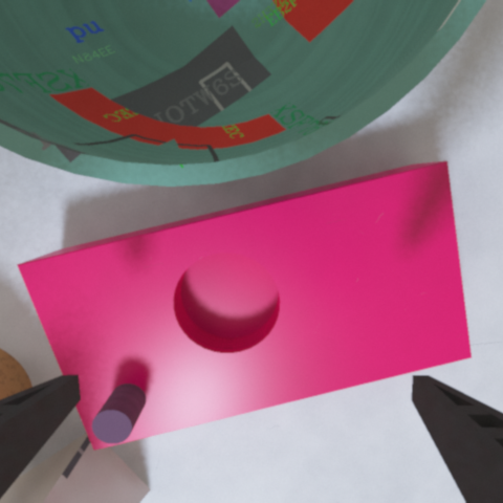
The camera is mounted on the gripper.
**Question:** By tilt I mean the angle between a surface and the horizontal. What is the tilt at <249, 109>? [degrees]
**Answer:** 44 degrees

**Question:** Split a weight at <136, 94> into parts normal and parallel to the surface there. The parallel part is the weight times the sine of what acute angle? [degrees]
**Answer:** 44 degrees

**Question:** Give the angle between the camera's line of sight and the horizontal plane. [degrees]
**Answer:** 78 degrees

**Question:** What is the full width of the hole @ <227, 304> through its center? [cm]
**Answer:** 4 centimetres

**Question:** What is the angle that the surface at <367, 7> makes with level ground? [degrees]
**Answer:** 52 degrees

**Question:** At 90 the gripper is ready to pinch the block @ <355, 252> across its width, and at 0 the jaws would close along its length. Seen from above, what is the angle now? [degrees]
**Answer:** 13 degrees

